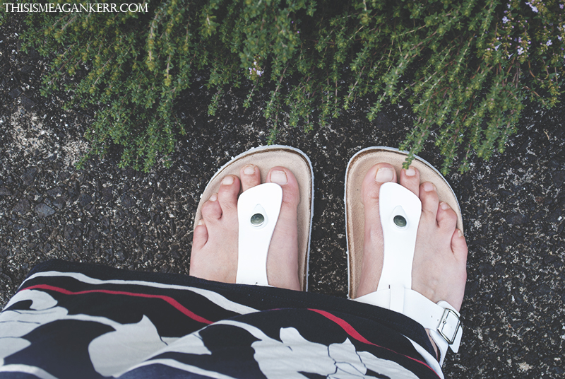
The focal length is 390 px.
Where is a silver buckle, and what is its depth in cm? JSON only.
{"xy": [445, 322], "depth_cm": 32.6}
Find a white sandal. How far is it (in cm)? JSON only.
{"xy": [402, 247], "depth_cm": 33.7}
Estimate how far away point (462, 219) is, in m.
0.352
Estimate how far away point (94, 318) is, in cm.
22.5
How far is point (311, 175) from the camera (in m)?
0.352
